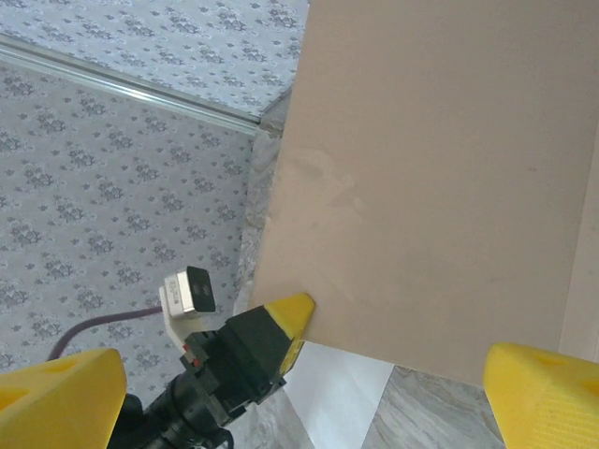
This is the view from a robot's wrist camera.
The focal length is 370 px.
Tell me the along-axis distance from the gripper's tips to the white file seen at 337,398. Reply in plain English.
25.2 centimetres.
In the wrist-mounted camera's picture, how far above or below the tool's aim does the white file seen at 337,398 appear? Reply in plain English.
Shift 32.1 centimetres down to line up.
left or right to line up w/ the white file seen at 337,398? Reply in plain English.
I'd say right.
